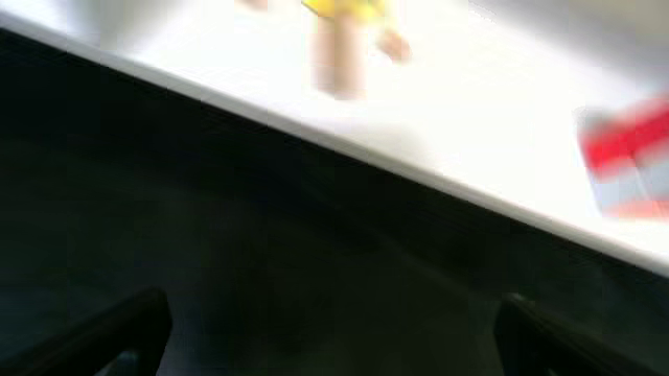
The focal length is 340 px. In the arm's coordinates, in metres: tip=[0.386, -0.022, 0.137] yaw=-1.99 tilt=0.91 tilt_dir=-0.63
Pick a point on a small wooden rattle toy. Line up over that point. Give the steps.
Small wooden rattle toy: pixel (340, 43)
Where the gripper would land: (278, 312)
Offset right in the picture ~ 0.010 m
Offset up in the picture ~ 0.134 m
Picture right, in the arm's axes = (cos(yaw), sin(yaw)) = (cos(-1.99), sin(-1.99)) = (-0.407, -0.913)
Picture up, in the arm's axes = (-sin(yaw), cos(yaw)) = (0.913, -0.407)
Move = offset right * picture right + offset up * picture up = 0.010 * (-0.407, -0.913) + 0.134 * (0.913, -0.407) = (0.118, -0.064) m
New position = tip + move = (0.386, -0.022) + (0.118, -0.064) = (0.504, -0.086) m
Length of the move = sqrt(0.118**2 + (-0.064)**2) = 0.134 m
Already lined up (within 0.02 m)? 0.134 >= 0.02, so no
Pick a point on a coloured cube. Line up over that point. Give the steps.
Coloured cube: pixel (632, 157)
Where the gripper would land: (278, 312)
Offset right in the picture ~ 0.166 m
Offset up in the picture ~ 0.079 m
Picture right, in the arm's axes = (cos(yaw), sin(yaw)) = (cos(-1.99), sin(-1.99)) = (-0.407, -0.913)
Picture up, in the arm's axes = (-sin(yaw), cos(yaw)) = (0.913, -0.407)
Move = offset right * picture right + offset up * picture up = 0.166 * (-0.407, -0.913) + 0.079 * (0.913, -0.407) = (0.005, -0.184) m
New position = tip + move = (0.386, -0.022) + (0.005, -0.184) = (0.391, -0.206) m
Length of the move = sqrt(0.005**2 + (-0.184)**2) = 0.184 m
Already lined up (within 0.02 m)? 0.184 >= 0.02, so no
